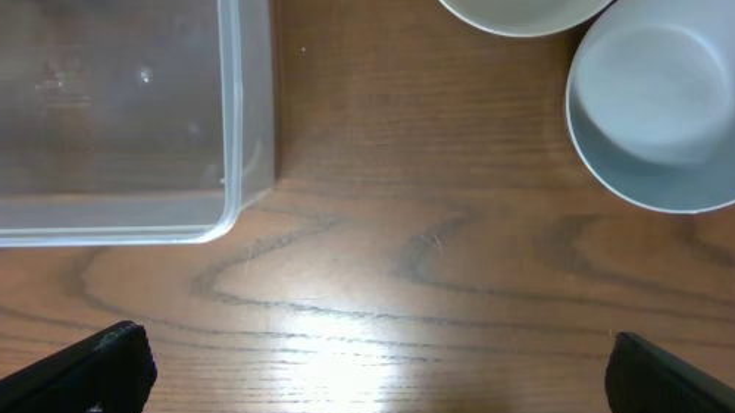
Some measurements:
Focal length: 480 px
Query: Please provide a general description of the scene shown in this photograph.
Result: The photograph looks down upon a brown wooden surface with a visible dark grain. A clear plastic container stands at the upper left, while two pale, round, open vessels are partly visible at the upper right. The dark tips of a gripper protrude into the lower left and lower right corners.
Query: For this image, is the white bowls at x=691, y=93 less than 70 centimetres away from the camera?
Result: Yes.
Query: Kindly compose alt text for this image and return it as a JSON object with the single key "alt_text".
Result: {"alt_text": "Overhead view of a wooden surface with a clear plastic container, two pale round vessels and the dark tips of a gripper."}
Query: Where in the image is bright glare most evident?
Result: At the bottom centre, on the wooden surface.
